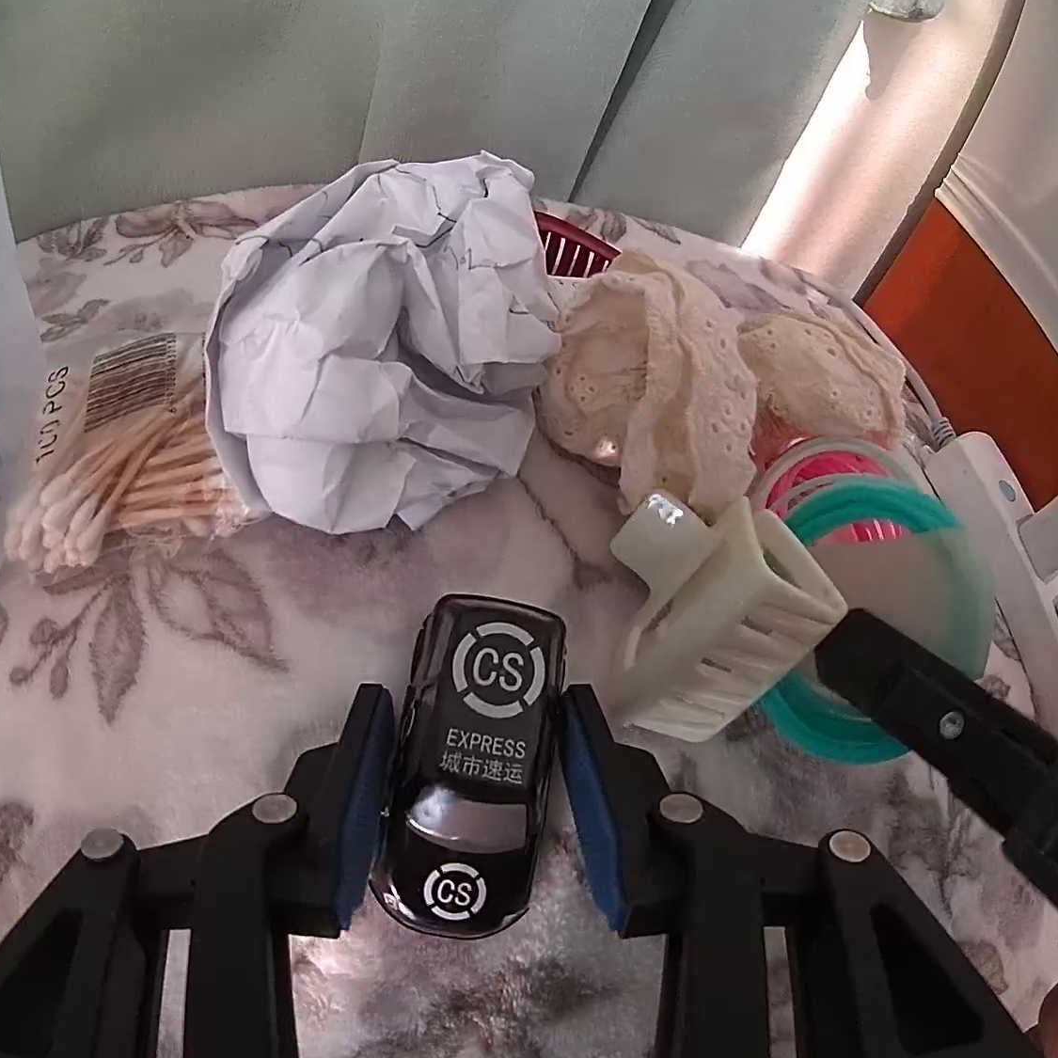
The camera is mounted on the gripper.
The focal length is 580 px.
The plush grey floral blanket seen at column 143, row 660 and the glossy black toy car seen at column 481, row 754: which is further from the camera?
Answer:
The plush grey floral blanket.
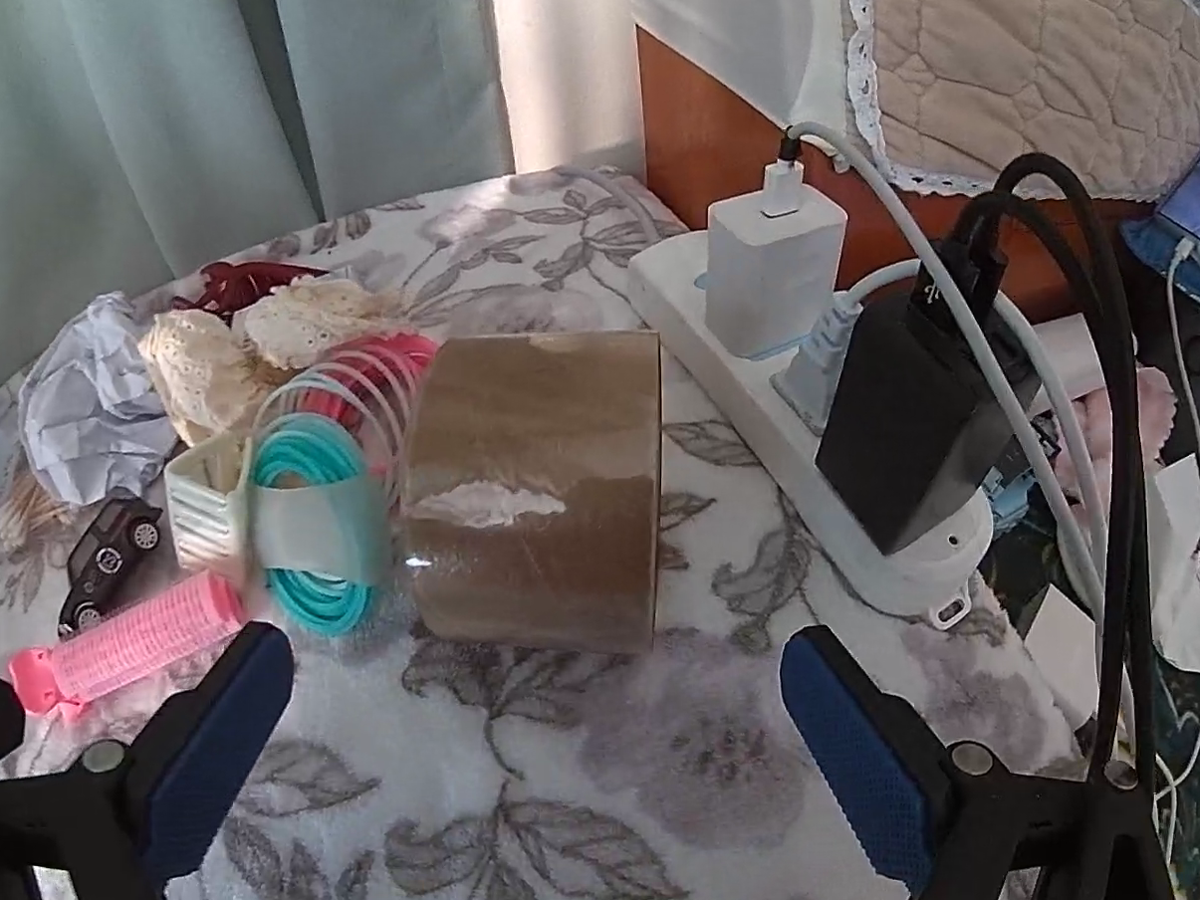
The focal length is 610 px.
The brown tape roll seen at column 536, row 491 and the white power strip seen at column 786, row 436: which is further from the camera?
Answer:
The white power strip.
